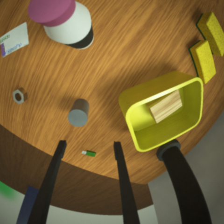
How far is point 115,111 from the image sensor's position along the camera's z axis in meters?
0.24

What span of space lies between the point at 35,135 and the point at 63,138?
85 mm

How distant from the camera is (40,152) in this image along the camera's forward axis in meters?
1.09

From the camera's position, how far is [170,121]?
246mm

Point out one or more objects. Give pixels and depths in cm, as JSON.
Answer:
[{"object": "sponge", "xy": [202, 60], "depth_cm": 17.3}, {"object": "bottle", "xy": [60, 15], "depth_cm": 4.0}, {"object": "bin", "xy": [173, 122], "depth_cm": 23.9}, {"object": "card", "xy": [14, 39], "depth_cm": 12.7}, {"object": "cylinder", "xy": [79, 113], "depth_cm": 17.5}, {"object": "nut", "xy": [18, 96], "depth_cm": 18.3}]

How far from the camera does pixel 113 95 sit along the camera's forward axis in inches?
8.69

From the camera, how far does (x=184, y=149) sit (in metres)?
0.36

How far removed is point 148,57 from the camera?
191 mm

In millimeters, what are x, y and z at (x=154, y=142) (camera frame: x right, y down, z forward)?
(93, 65, 219)

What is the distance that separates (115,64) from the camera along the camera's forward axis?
19.1cm

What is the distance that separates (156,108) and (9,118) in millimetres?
373

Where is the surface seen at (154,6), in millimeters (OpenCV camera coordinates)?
(97, -210, 138)

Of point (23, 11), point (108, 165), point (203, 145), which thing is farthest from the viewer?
point (203, 145)

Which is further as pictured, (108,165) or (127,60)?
(108,165)

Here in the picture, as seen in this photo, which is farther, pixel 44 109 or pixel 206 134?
pixel 206 134

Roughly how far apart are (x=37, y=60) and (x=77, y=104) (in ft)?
0.41

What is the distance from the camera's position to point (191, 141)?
34.2 centimetres

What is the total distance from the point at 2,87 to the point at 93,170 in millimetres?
383
